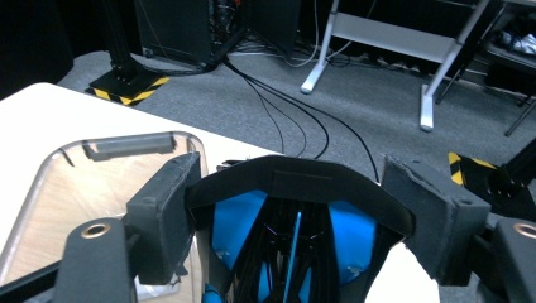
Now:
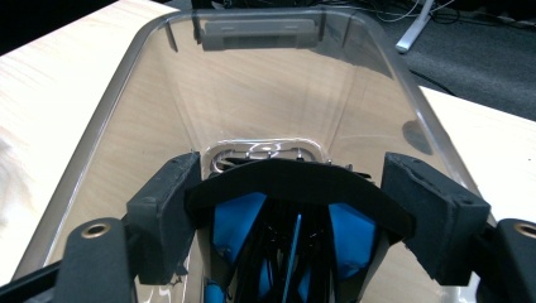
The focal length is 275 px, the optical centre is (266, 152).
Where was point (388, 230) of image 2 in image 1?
on the gripper
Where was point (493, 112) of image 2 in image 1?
hidden
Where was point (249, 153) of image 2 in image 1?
hidden
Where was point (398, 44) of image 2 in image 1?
[303, 86]
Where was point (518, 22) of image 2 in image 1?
[391, 65]
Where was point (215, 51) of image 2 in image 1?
[103, 160]
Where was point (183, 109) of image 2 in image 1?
[83, 200]
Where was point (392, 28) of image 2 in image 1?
[298, 72]
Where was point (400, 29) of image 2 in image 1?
[304, 72]
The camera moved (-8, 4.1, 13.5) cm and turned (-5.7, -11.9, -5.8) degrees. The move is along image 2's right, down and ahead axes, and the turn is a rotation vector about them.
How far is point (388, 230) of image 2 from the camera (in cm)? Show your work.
In image 1: it moves with the camera, so can't triangulate
Depth by eye ≈ 7.5 cm
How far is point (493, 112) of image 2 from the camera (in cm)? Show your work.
In image 1: hidden, so can't triangulate
Depth by eye ≈ 31.6 cm
